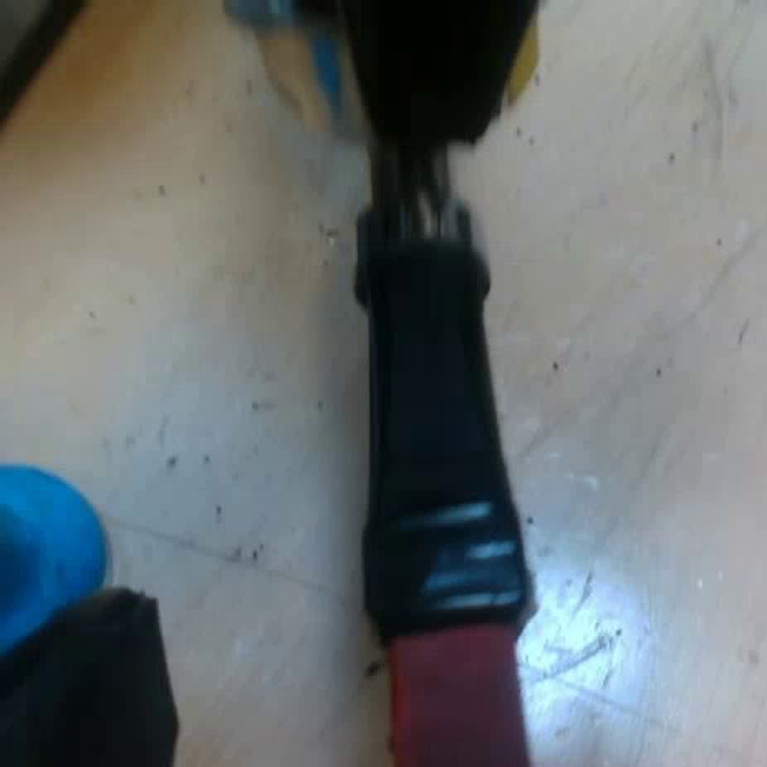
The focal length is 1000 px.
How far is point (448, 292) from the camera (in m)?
0.168
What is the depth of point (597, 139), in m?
0.296
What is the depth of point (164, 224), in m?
0.280
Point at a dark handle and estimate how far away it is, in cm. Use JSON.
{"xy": [443, 539], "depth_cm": 15.1}
